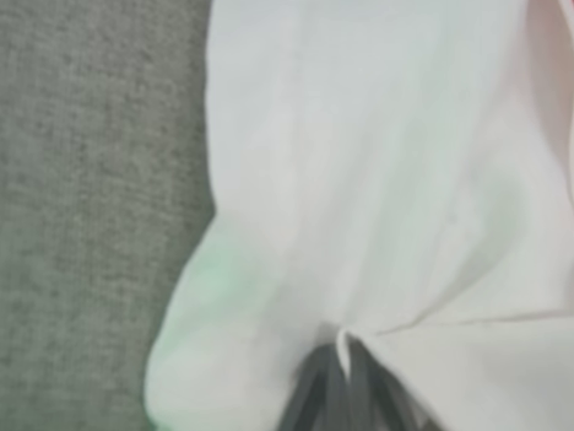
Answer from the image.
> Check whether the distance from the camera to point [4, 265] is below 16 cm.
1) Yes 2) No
1
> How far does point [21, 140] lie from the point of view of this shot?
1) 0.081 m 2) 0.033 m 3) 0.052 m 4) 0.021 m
1
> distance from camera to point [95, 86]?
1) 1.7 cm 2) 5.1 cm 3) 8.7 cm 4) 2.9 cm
3
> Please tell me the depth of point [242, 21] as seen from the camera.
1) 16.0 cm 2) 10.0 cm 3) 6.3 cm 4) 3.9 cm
2
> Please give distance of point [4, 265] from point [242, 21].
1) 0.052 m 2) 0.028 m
1
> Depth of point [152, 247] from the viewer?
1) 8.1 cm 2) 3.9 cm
1
